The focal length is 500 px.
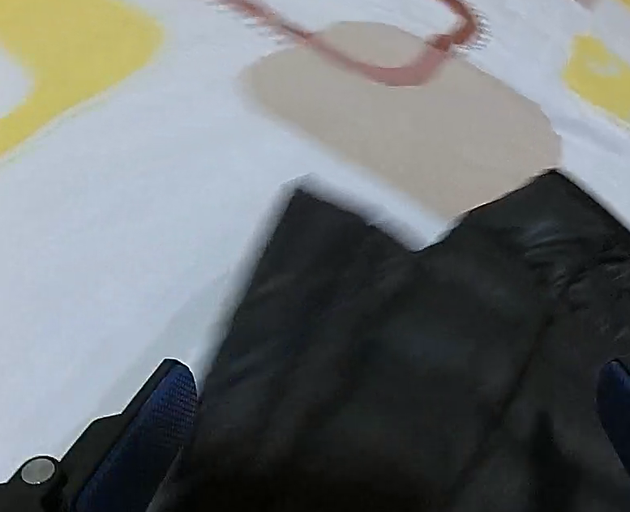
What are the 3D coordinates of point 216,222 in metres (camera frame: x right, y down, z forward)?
(-0.042, -0.014, 0.211)

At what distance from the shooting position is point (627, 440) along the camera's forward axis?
0.271 feet

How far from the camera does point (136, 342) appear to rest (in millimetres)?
174

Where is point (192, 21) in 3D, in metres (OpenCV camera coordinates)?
(-0.082, -0.144, 0.288)

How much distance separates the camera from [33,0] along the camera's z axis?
0.260 meters

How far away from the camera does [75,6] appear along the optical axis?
266 mm

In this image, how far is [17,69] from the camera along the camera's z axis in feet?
0.739

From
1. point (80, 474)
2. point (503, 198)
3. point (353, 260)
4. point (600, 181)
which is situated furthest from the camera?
point (600, 181)

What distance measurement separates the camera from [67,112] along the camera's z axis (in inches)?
8.67

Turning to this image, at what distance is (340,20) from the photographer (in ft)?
1.099

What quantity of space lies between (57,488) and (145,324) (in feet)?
0.371

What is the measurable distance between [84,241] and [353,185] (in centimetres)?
12.9

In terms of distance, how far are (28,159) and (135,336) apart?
0.099 m

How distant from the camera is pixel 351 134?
267 mm

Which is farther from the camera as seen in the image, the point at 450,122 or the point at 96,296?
the point at 450,122

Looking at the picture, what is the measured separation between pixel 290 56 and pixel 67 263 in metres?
0.185

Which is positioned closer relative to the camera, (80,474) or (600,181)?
(80,474)

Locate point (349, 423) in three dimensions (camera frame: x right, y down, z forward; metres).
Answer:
(0.010, 0.058, 0.167)

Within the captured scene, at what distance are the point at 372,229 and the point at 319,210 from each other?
0.025 m

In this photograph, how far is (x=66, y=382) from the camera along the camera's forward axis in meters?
0.158

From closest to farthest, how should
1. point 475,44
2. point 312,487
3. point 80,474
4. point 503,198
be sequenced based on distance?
point 80,474
point 312,487
point 503,198
point 475,44

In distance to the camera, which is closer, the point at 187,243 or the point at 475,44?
the point at 187,243

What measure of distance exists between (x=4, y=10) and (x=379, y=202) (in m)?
0.265
